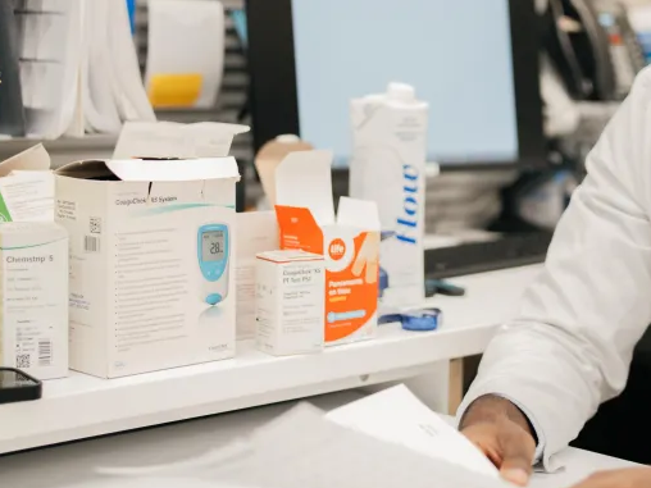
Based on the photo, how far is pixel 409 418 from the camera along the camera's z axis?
1.13 meters

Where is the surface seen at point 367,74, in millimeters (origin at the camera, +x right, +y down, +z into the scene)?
(61, -246, 1928)

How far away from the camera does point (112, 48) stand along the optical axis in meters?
1.58

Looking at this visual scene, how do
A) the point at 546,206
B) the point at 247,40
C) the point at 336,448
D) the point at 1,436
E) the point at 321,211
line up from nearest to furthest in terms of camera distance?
the point at 336,448 → the point at 1,436 → the point at 321,211 → the point at 247,40 → the point at 546,206

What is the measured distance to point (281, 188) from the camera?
1.39m

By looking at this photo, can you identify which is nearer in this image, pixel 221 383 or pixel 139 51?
pixel 221 383

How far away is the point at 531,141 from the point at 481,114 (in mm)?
126

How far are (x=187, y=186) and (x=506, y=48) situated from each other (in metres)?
0.99

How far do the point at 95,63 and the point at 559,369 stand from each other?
2.11ft

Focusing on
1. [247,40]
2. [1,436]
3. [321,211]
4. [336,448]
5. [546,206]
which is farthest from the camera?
[546,206]

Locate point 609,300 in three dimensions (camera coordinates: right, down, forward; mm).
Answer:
(314, 63, 1448)

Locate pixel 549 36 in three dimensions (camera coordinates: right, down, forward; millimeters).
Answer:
(395, -368, 2309)

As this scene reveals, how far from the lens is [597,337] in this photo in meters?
1.43

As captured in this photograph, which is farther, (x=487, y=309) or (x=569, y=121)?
(x=569, y=121)

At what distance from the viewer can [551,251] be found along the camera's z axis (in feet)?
4.95

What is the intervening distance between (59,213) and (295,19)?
2.21 feet

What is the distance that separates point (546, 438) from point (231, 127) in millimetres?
466

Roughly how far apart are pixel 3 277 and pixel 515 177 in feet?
3.92

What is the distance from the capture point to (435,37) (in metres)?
2.02

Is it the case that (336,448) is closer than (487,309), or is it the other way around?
(336,448)

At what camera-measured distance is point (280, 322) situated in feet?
4.34

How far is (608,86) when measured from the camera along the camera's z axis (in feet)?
7.49

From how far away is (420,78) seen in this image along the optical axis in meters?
2.00
